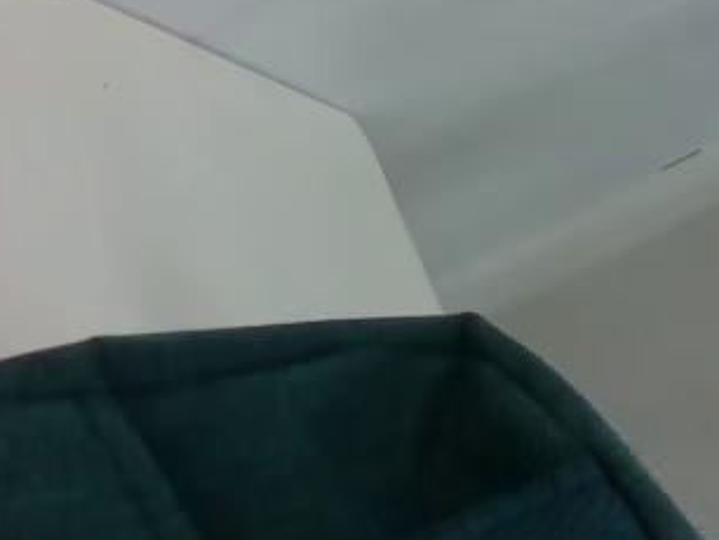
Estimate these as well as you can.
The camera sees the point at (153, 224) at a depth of 23 inches.
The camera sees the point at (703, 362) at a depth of 60 inches.
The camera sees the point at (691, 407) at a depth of 61 inches.
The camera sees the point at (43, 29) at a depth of 23 inches.
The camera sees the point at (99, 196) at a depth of 22 inches.
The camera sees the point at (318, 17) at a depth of 29 inches.
